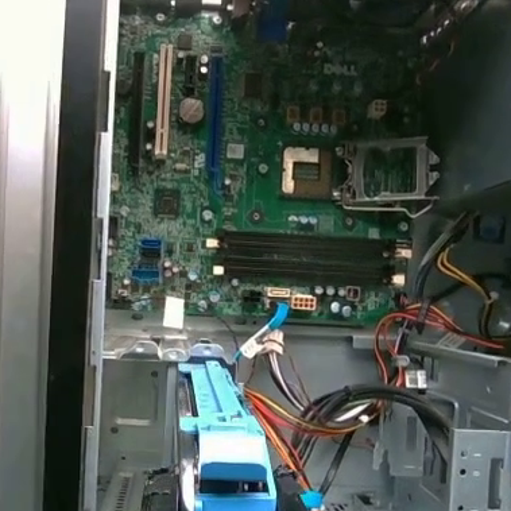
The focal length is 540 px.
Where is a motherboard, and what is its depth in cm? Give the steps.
Location: (274, 175)
Opposite edges: (264, 314), (283, 26)
Apparent size = √((283 − 264)² + (314 − 26)²) = 289 px
Real size ≈ 22.7 cm
Depth = focal length × real size ÷ apparent size = 540 × 22.7 ÷ 289 = 42.4 cm
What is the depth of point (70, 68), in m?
0.267
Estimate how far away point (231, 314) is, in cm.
42.9
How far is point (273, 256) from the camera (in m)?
0.424
